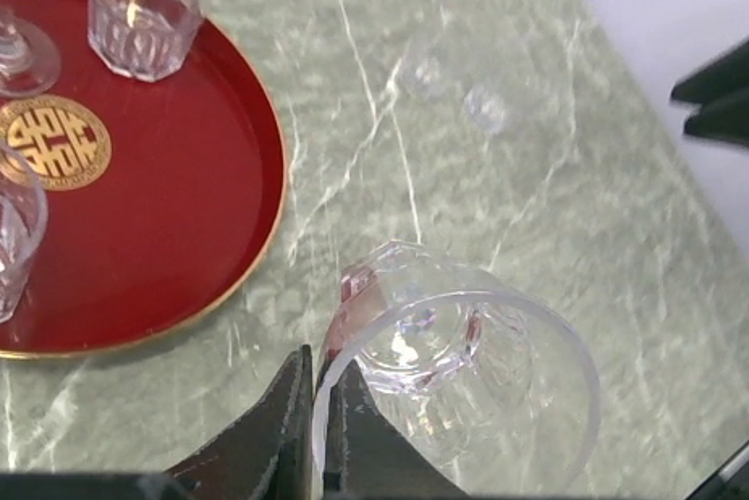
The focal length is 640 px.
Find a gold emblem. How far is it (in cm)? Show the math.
Position in the image: (62, 139)
Edges: (21, 100), (96, 178)
Size in the image = √((96 − 21)² + (178 − 100)²) = 108 px
Physical size ≈ 6.9 cm
Depth = focal length × physical size / size in the image = 640 × 6.9 / 108 = 40.9 cm
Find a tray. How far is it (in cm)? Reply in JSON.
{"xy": [159, 232], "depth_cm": 41.2}
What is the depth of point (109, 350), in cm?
35.1
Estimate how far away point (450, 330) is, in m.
0.179
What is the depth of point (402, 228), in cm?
50.8
